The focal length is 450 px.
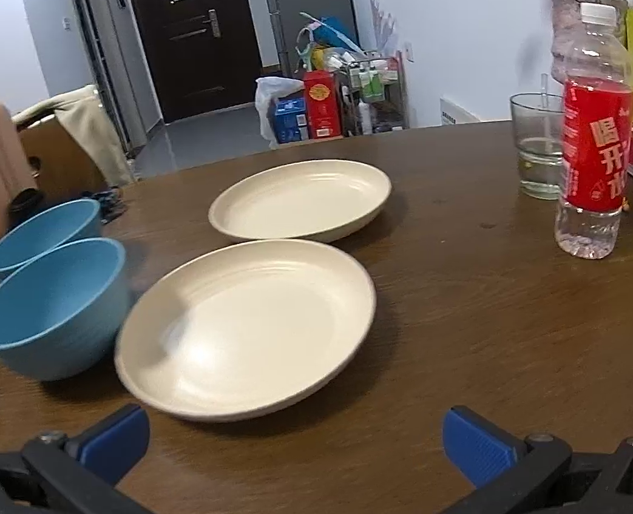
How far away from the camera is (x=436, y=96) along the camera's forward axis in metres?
1.62

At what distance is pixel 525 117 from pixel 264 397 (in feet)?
1.30

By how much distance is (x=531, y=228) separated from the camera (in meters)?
0.42

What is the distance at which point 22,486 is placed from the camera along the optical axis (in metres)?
0.07

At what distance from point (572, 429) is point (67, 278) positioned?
44.2 centimetres

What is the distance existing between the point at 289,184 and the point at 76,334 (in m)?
0.34

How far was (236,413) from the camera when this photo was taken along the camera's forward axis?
0.824ft

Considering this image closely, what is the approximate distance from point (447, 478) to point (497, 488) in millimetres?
182

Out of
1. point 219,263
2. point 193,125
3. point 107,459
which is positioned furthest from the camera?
point 193,125

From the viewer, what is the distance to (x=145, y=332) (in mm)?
350

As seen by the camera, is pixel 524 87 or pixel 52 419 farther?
pixel 524 87

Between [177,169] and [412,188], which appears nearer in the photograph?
[412,188]

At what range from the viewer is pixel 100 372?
0.34 metres

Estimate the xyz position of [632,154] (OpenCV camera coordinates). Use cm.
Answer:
(40.9, -14.4, 47.1)

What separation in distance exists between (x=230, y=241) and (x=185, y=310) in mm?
129

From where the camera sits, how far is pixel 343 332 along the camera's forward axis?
31.9cm

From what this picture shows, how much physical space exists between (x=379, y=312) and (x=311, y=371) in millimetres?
84

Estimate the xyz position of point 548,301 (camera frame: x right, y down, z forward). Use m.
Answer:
(0.189, 0.032, 0.331)

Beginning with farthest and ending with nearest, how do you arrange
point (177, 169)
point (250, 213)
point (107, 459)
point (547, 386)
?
point (177, 169)
point (250, 213)
point (547, 386)
point (107, 459)

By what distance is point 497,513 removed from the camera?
5.8cm

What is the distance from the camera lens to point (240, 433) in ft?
0.89

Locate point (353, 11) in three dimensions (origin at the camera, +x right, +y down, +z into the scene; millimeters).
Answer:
(270, -1720, 2819)

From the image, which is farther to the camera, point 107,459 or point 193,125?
point 193,125
